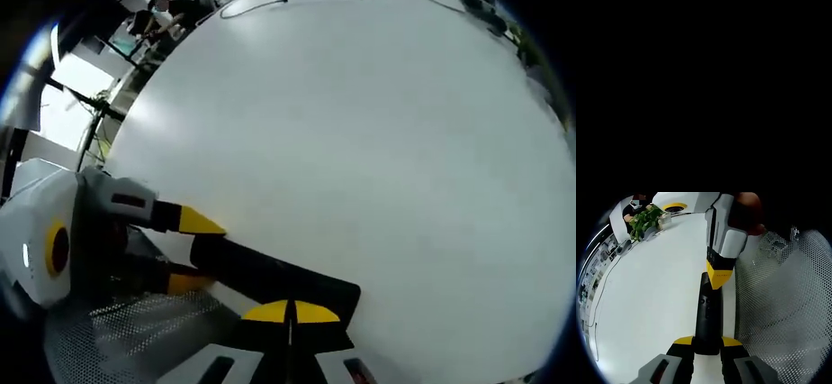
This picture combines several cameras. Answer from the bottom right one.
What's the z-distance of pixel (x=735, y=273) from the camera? 19.0 centimetres.
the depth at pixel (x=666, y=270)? 19.2 centimetres.
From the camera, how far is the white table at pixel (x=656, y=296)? 15.6 centimetres.
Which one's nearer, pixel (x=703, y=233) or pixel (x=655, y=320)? Pixel (x=655, y=320).
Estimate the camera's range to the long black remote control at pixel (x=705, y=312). 12.8 centimetres.
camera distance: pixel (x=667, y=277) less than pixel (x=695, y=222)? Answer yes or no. Yes.
